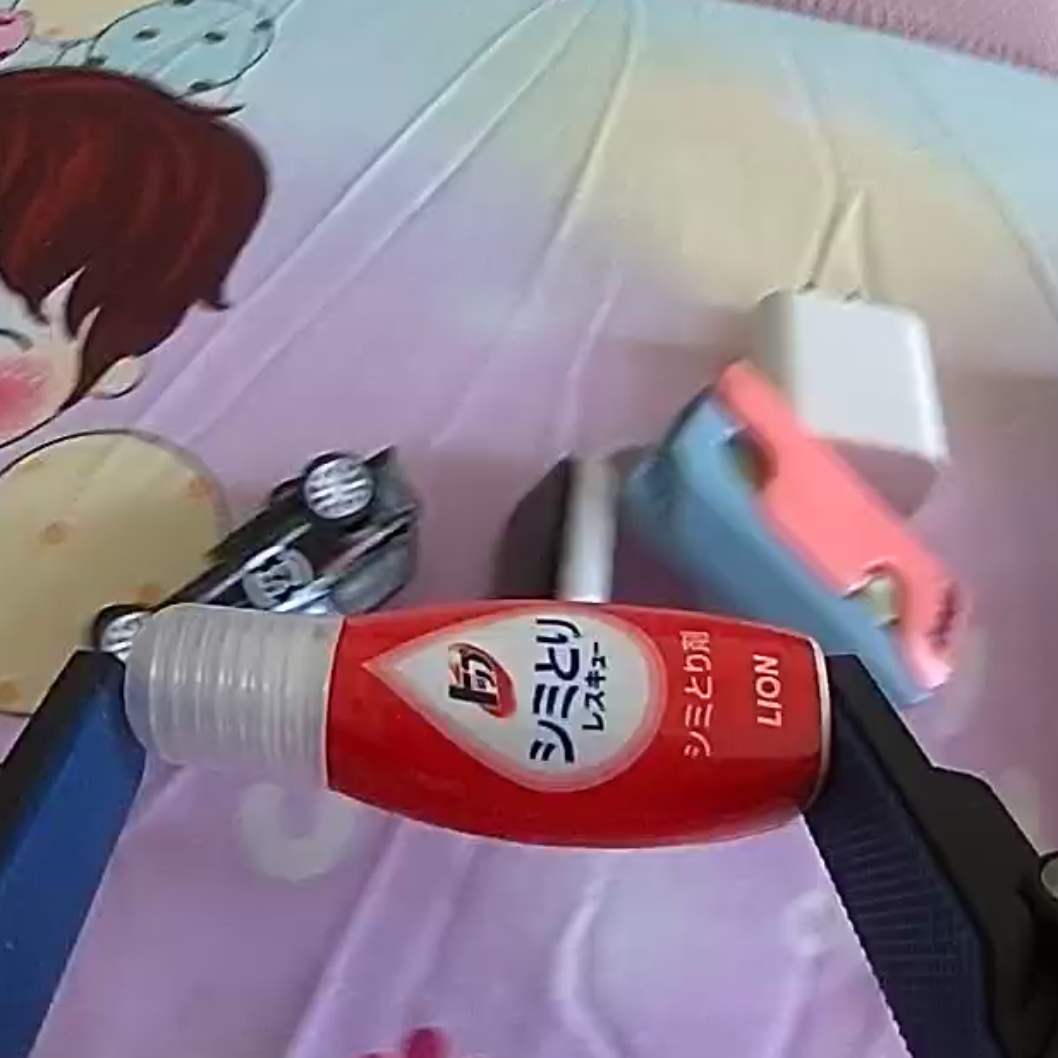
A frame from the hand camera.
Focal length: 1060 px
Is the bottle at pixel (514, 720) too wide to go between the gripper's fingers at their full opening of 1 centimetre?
yep

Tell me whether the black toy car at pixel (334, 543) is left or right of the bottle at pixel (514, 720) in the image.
left

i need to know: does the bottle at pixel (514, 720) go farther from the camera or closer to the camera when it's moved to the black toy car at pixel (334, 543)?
farther

